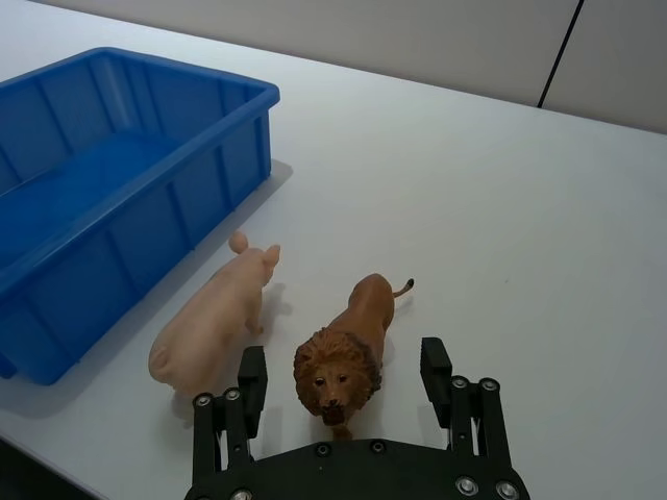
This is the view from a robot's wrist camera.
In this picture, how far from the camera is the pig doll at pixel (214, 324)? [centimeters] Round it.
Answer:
Around 18 cm.
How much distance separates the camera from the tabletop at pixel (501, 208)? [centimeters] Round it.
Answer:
Somewhere near 32 cm.
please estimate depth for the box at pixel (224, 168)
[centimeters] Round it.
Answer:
27 cm or so.
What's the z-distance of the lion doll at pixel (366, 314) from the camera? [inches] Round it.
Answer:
Roughly 7 in.
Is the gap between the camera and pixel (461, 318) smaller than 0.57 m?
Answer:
yep
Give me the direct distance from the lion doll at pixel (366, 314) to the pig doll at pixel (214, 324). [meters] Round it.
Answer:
The distance is about 0.07 m.
